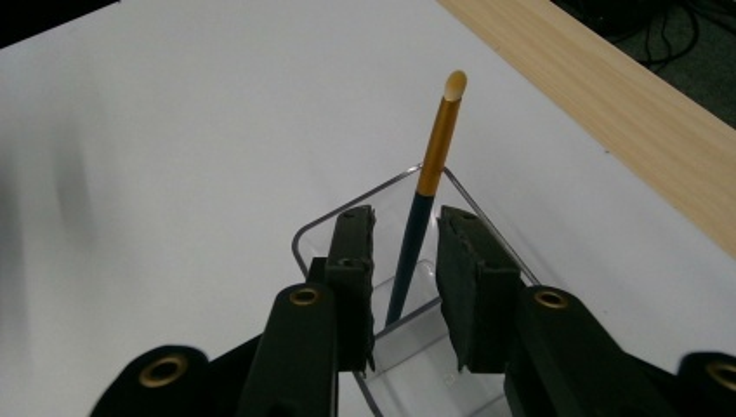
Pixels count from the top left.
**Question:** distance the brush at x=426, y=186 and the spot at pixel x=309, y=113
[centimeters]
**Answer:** 20.1

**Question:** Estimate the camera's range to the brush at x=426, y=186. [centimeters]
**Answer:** 11.3

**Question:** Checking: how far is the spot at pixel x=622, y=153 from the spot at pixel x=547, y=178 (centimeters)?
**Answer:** 8.2

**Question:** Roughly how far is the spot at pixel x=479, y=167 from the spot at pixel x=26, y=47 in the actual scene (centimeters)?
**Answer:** 44.7

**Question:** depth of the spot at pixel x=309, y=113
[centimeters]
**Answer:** 29.2

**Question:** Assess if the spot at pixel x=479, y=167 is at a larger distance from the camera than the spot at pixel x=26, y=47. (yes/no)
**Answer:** no

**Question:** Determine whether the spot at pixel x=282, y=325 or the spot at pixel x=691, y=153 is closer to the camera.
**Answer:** spot at pixel x=282, y=325

